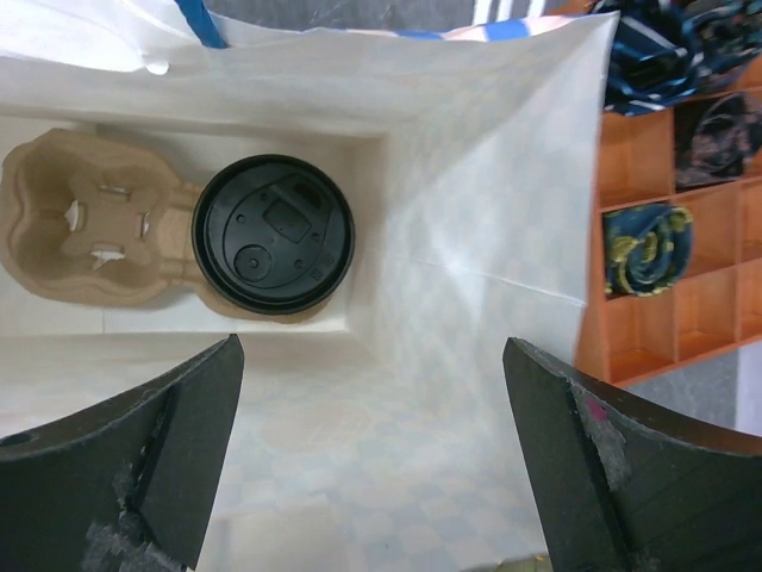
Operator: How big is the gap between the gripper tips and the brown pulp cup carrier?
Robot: approximately 27.1 centimeters
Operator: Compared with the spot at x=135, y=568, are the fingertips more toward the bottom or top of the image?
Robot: top
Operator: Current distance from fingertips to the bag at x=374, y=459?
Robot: approximately 6.3 centimeters
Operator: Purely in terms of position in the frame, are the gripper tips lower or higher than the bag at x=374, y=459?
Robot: higher
